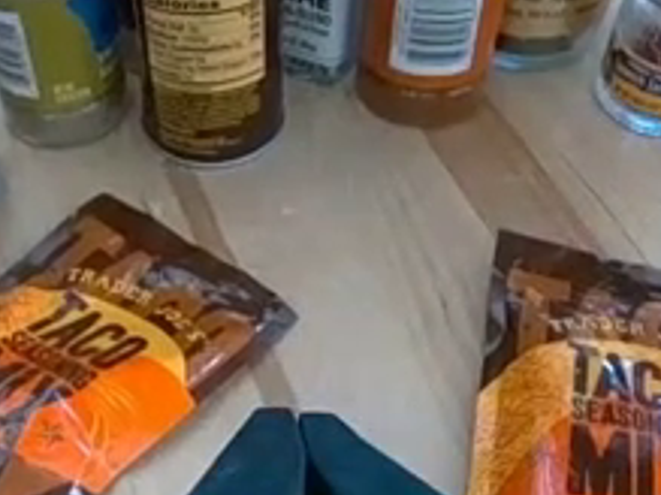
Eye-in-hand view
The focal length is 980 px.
- Quick one: depth of the point at (x=565, y=194)?
A: 519 mm
B: 325 mm
- B
- What's the range from the camera to the point at (x=58, y=37)?
A: 79 mm
B: 152 mm
C: 568 mm
D: 294 mm
- D
- Distance of the point at (x=58, y=37) relative to the point at (x=457, y=475)?
A: 80 mm
B: 173 mm
C: 373 mm
- B
